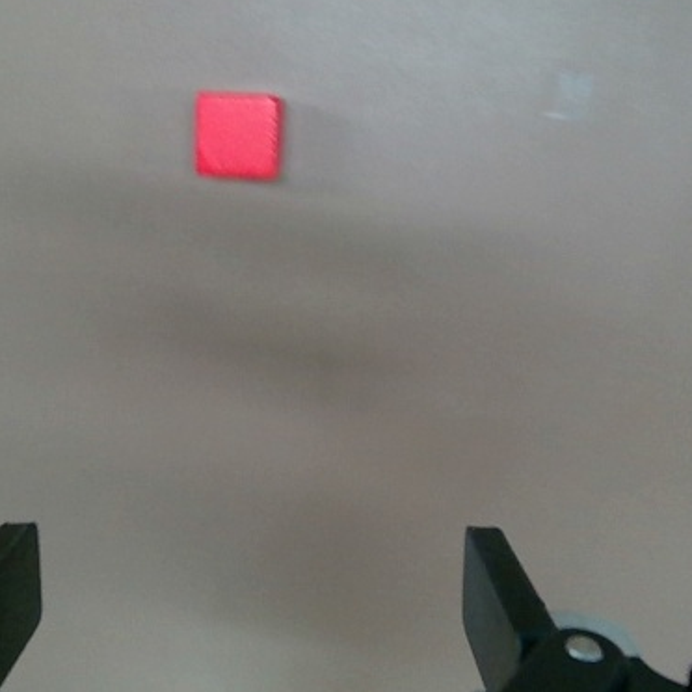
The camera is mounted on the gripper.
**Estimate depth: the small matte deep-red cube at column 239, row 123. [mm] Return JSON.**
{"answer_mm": 427}

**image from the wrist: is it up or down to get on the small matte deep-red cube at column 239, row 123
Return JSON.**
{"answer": "up"}

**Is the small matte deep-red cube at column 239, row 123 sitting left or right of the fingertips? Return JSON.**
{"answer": "left"}

